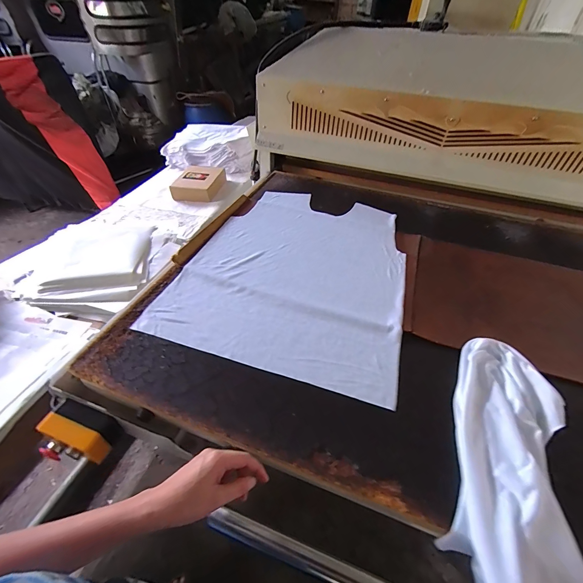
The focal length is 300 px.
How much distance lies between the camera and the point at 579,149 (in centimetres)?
90.8

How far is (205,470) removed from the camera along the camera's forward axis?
35.6 cm

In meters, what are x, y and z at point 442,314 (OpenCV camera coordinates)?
(0.354, 0.054, 0.698)

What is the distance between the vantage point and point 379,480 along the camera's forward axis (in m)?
0.457

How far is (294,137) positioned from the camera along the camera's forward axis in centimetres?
115.9

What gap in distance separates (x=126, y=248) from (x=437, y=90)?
120.9cm

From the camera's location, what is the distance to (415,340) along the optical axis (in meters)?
0.644

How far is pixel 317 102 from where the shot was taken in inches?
42.32

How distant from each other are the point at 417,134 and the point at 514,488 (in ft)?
3.379

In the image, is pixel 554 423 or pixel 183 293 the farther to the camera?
pixel 183 293

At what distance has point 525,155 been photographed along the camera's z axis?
0.965m

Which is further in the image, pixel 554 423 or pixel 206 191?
pixel 206 191

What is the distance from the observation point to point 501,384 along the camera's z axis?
0.559 meters

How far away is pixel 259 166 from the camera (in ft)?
4.244

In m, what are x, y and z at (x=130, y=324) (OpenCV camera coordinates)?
(-0.350, 0.072, 0.647)

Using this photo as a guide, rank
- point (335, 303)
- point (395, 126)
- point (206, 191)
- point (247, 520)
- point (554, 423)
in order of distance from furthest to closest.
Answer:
point (206, 191)
point (395, 126)
point (335, 303)
point (554, 423)
point (247, 520)

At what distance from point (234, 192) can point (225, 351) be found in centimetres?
116.1

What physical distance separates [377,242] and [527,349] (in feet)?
1.479

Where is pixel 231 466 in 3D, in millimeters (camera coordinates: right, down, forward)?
(-76, 221, 377)

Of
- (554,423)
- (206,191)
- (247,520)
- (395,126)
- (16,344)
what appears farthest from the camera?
(206,191)

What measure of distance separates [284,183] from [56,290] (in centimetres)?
86.5

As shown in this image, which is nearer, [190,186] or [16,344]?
[16,344]

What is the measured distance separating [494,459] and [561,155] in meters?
0.982
